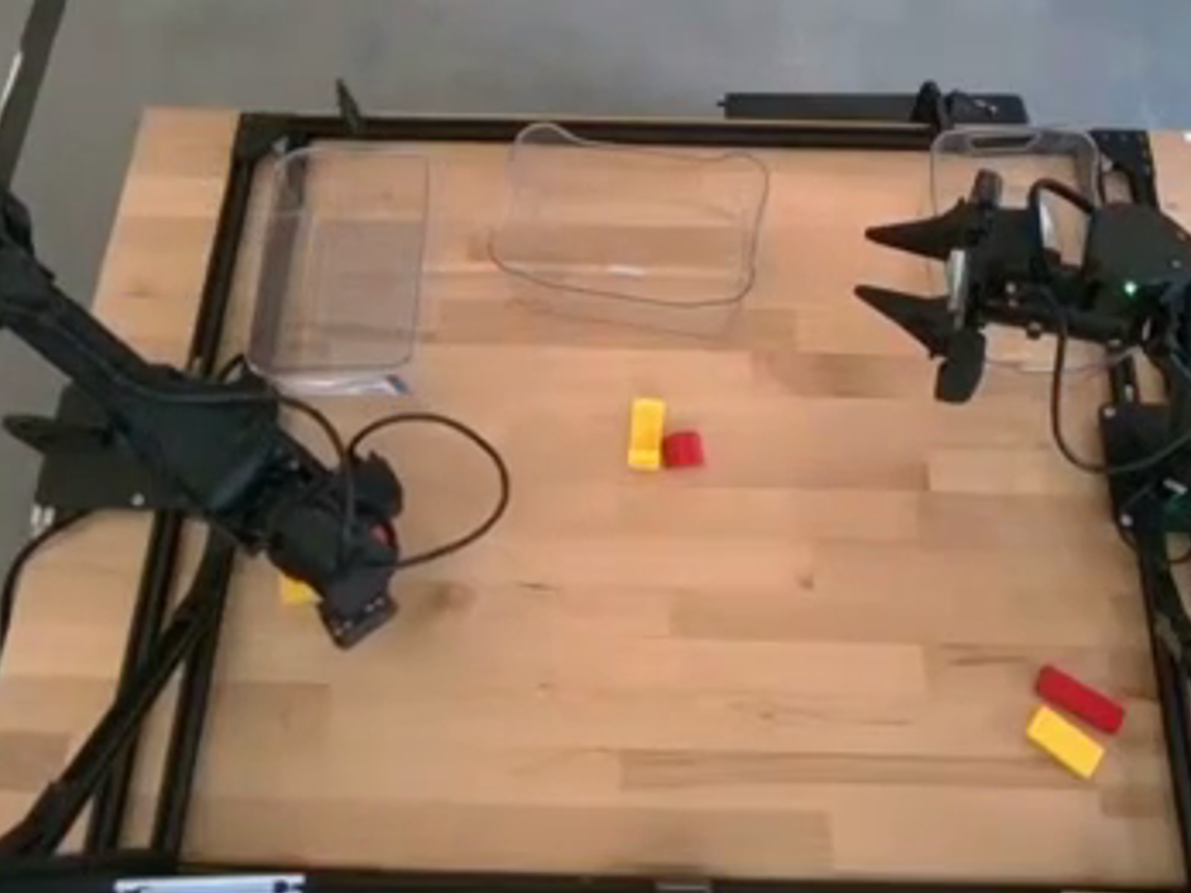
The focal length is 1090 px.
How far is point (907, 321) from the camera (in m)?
0.849
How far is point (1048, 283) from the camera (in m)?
0.815
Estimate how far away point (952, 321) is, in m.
0.820
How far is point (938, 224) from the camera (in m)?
0.857
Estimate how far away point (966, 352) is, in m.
0.791
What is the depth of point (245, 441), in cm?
75.8
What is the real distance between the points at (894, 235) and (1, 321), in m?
0.632
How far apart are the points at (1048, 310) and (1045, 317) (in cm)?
0.8
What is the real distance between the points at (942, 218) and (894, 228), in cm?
3.8
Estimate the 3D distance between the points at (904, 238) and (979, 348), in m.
0.120
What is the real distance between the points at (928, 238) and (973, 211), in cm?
4.0
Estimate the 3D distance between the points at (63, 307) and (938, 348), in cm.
61.3
